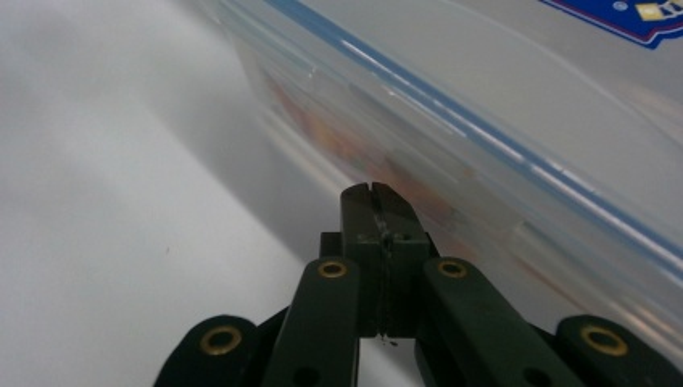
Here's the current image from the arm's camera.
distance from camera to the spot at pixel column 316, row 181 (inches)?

About 5.7 inches.

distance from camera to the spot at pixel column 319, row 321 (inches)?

About 2.3 inches.

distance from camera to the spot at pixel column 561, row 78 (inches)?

About 6.7 inches.

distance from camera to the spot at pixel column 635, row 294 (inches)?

About 4.2 inches.

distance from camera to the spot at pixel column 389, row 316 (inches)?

About 3.1 inches.

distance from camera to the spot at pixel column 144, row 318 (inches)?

About 4.7 inches.

